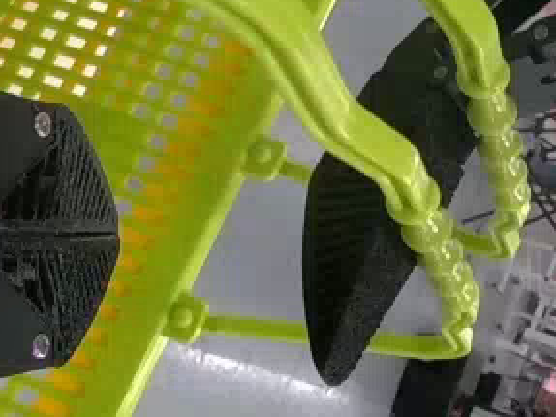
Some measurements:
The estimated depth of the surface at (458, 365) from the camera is 415 centimeters.
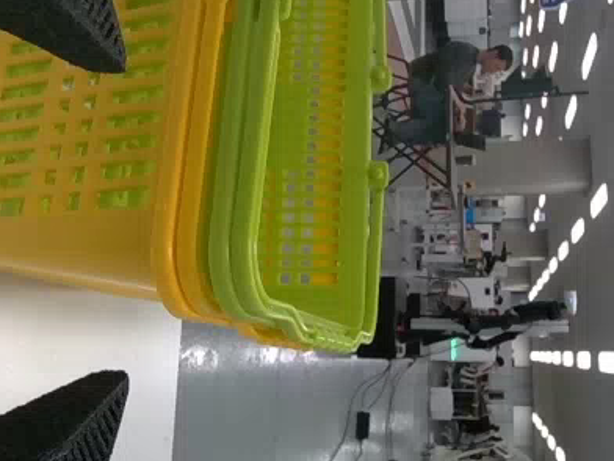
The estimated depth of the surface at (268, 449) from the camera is 289 centimeters.
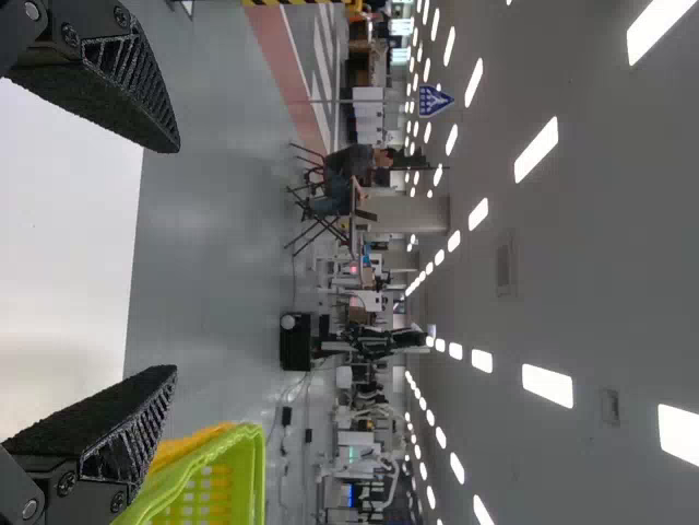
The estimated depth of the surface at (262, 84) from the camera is 375 centimeters.
